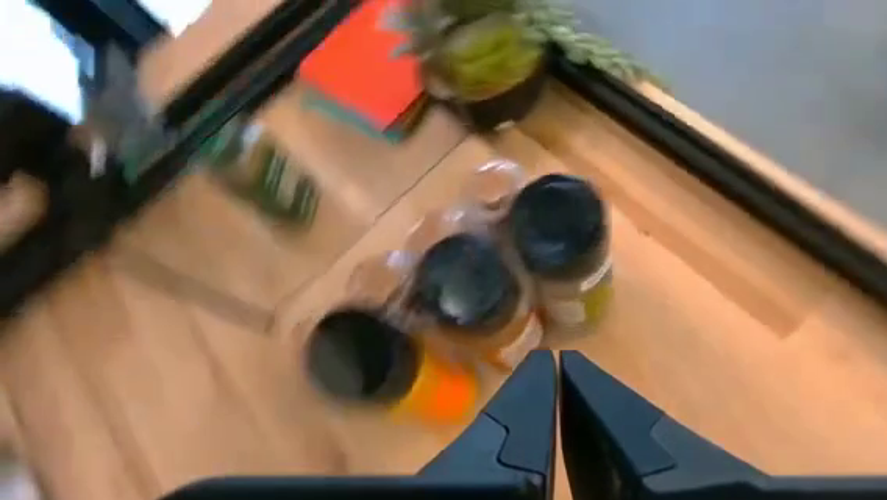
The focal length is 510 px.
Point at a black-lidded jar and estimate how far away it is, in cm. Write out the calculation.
Position in the image: (556, 221)
Opposite edges: (524, 267), (608, 233)
Apparent size = sqrt((608 - 524)**2 + (267 - 233)**2) = 91 px
Actual size ~ 3.8 cm
Distance = focal length * actual size / apparent size = 510 * 3.8 / 91 = 21.3 cm
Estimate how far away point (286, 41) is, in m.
0.507
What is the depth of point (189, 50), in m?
0.547
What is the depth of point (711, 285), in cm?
34.0
